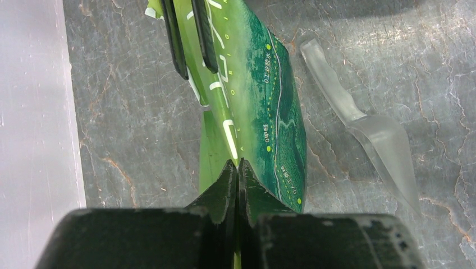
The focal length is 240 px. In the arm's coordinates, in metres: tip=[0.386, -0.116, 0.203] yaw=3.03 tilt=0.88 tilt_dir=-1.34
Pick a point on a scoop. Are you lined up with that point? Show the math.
Scoop: at (377, 131)
Going straight down, the gripper lands at: (259, 155)
Gap right in the picture ≈ 0.096 m
Gap up in the picture ≈ 0.016 m
Picture right, in the arm's axes = (cos(yaw), sin(yaw)) = (cos(3.03), sin(3.03)) = (-0.994, 0.111)
Picture up, in the arm's axes = (-sin(yaw), cos(yaw)) = (-0.111, -0.994)
Move = gap right × picture right + gap up × picture up = 0.096 × (-0.994, 0.111) + 0.016 × (-0.111, -0.994) = (-0.097, -0.005) m
Goal = tip + move = (0.386, -0.116) + (-0.097, -0.005) = (0.289, -0.121) m
Distance to move = √((-0.097)² + (-0.005)²) = 0.097 m
Lined up (within 0.02 m)? 0.097 ≥ 0.02, so no
